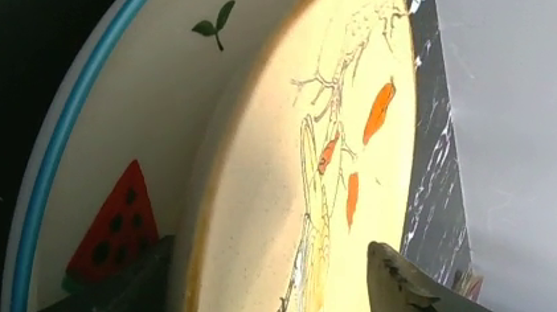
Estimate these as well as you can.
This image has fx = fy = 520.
Question: how much further forward from fingertips to the plate at column 139, row 94
(A) 2.4 cm
(B) 1.4 cm
Answer: (B)

Question: Which way to the plate at column 139, row 94 from the tool tip, left or right?
(A) left
(B) right
Answer: (A)

